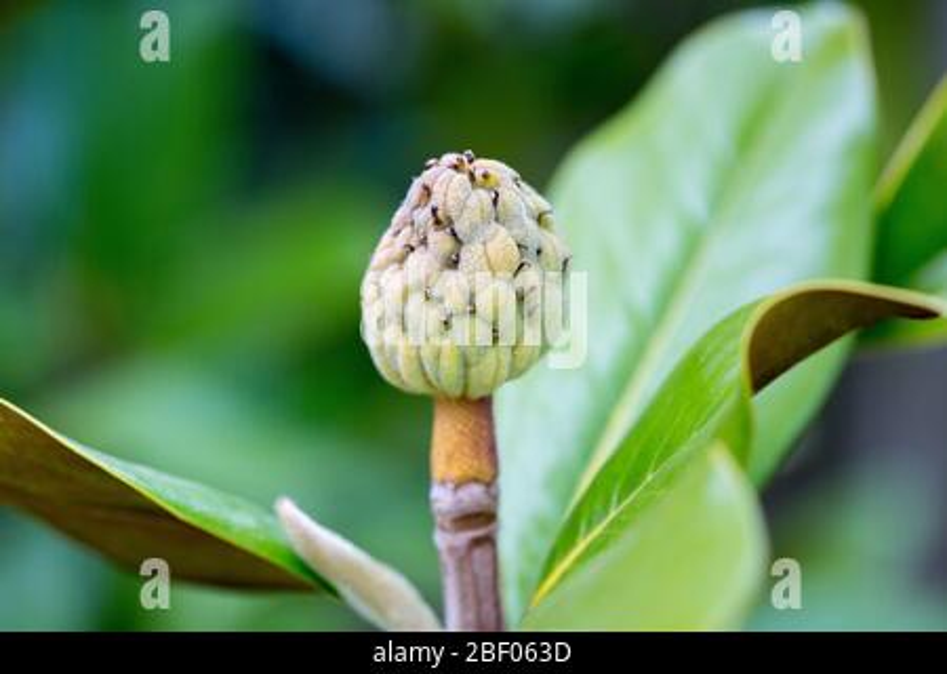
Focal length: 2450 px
- Depth to the woody stem at (466, 512), please.
- Roughly 21.2 inches.
- how far away is the green leaf at (670, 561) from the camera in this shot
- Roughly 17.8 inches.
- The cone-shaped seed pod at (464, 342): less than 10 inches from camera? Write 1 for yes and 0 for no.
- 0
- From the camera's point of view, is the point at (937, 222) or the point at (468, 354) farther away?
- The point at (937, 222).
- Give me the depth of the point at (836, 192).
- Roughly 26.3 inches.
- Depth reading at the point at (634, 310)?
- Roughly 27.3 inches.
